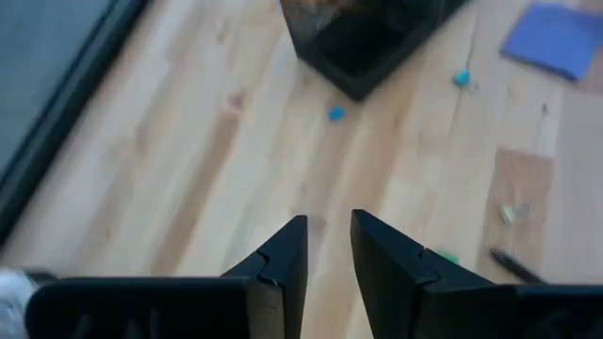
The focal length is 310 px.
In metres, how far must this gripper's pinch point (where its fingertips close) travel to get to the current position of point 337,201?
0.192

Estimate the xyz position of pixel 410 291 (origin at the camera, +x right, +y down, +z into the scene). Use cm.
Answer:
(2.1, 2.4, 6.1)

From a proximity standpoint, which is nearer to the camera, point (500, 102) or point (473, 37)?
point (500, 102)

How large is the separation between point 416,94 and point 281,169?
163 mm

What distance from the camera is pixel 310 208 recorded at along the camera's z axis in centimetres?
30.3

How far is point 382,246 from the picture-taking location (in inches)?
2.97

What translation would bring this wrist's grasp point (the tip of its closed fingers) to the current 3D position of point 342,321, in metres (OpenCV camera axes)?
(0.024, 0.111, 0.155)

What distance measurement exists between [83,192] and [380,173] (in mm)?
346

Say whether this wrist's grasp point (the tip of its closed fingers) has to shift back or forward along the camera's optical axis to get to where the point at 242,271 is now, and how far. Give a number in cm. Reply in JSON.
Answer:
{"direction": "back", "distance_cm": 4.7}

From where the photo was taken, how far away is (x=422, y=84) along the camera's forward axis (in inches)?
12.73

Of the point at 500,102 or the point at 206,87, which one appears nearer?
the point at 500,102

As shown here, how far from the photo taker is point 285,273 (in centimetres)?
6.1

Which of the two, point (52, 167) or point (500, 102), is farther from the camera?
point (52, 167)

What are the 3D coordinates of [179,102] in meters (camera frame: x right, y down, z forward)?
(-0.155, -0.087, 0.379)

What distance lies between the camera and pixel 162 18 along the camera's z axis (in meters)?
0.435

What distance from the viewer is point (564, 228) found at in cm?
25.5

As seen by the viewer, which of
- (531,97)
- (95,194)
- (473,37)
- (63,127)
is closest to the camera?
(531,97)

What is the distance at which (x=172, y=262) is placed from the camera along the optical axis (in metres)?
0.312

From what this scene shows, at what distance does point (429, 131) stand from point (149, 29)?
1.325ft

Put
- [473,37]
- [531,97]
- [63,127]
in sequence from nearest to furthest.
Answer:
[531,97] → [473,37] → [63,127]

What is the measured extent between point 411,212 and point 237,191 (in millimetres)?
176

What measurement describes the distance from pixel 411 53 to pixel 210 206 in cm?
27.5

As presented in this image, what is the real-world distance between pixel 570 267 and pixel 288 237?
0.924 feet

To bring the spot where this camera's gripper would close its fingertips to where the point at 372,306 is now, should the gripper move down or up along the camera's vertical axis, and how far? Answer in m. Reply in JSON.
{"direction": "down", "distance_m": 0.018}

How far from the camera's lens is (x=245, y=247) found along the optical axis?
0.303 metres

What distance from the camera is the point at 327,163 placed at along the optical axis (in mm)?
315

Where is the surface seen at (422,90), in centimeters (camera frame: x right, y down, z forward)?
(12.6, -8.6, 32.1)
